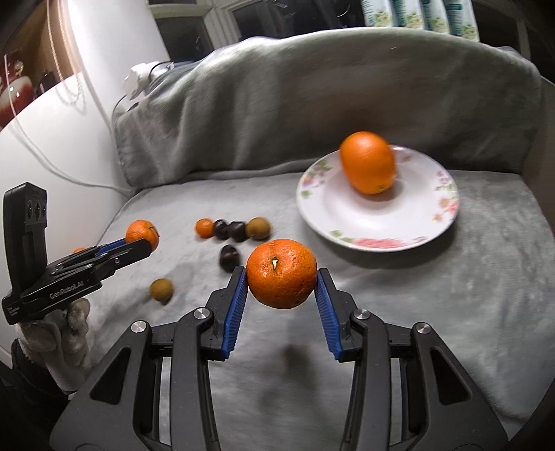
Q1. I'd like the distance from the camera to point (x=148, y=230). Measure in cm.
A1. Close to 18.0 centimeters.

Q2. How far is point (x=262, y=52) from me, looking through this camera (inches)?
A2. 8.2 inches from the camera.

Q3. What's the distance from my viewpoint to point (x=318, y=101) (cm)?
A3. Estimated at 23.6 centimeters.

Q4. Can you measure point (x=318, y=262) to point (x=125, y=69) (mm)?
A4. It's about 669 millimeters.

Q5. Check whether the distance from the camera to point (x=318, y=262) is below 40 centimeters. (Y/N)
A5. Y.

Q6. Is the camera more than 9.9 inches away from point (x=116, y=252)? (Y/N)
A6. N.

